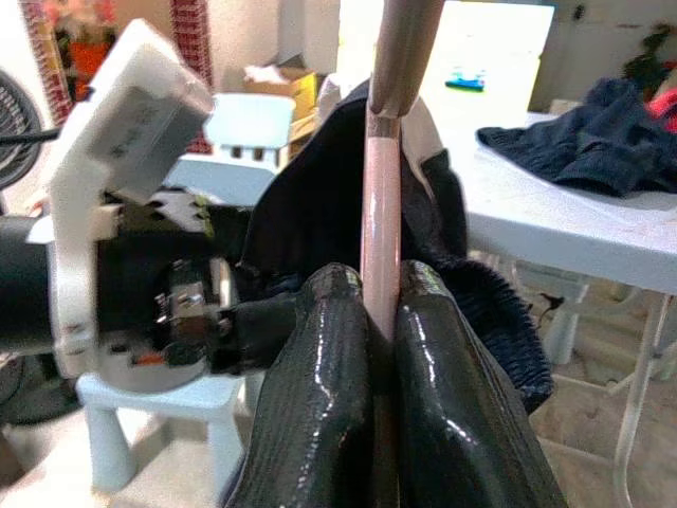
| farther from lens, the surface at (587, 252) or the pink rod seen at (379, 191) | The surface at (587, 252) |
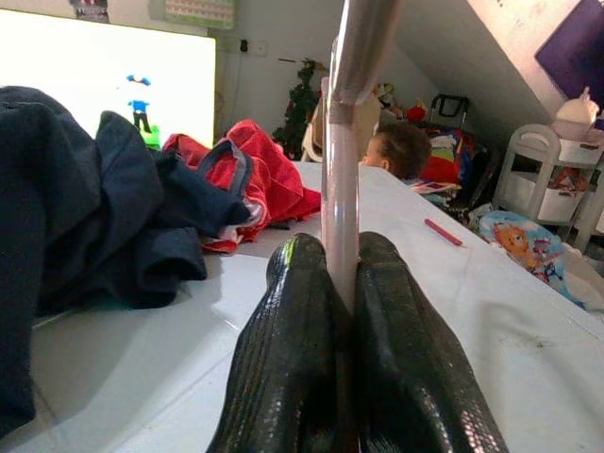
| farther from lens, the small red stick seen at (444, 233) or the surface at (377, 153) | The surface at (377, 153) |
